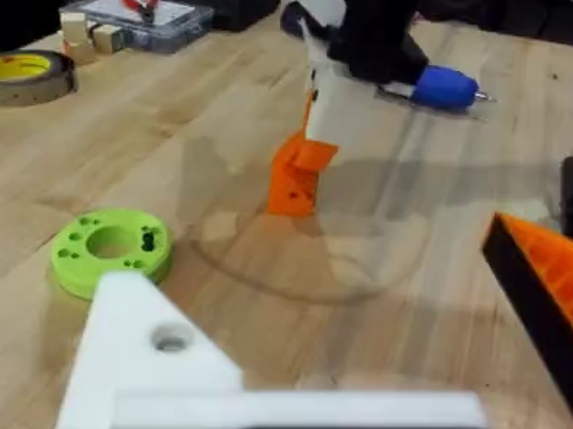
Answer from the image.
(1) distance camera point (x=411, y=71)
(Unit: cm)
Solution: Its depth is about 33.4 cm.
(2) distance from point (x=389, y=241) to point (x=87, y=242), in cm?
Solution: Best guess: 24.3 cm.
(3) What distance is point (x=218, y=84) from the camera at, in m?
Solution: Depth: 0.660 m.
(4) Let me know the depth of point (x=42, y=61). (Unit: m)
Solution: The camera is 0.622 m from point (x=42, y=61).
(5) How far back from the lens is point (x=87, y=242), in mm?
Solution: I'd say 388 mm.
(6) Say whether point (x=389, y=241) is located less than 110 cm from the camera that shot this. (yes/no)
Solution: yes
